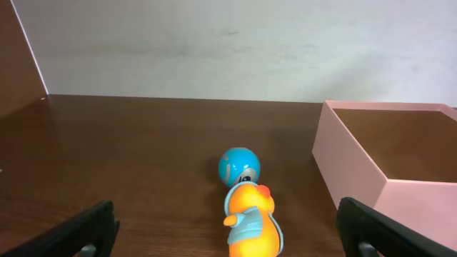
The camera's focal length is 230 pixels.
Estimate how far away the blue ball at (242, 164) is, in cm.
31.8
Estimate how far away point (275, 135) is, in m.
0.477
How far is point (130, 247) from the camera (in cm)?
26.3
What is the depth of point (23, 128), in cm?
49.8
